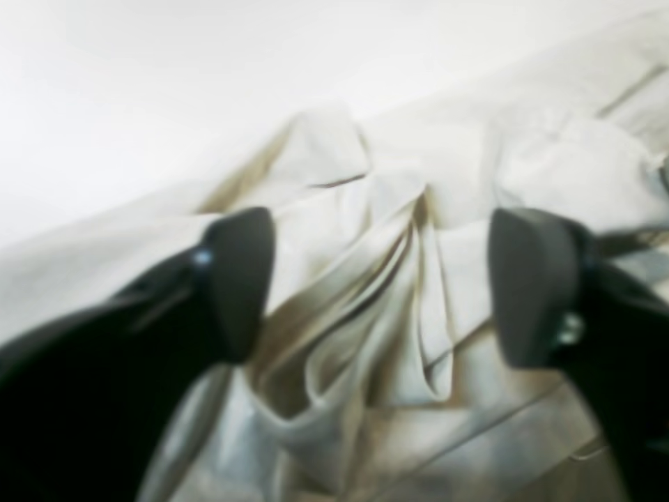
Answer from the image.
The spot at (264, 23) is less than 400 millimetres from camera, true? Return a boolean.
true
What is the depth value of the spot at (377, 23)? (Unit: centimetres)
19.9 centimetres
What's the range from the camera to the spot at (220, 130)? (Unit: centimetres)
18.1 centimetres
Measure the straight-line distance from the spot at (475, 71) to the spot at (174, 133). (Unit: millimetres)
161 millimetres
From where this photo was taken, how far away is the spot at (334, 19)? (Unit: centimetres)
19.4 centimetres
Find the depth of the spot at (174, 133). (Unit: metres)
0.177 metres
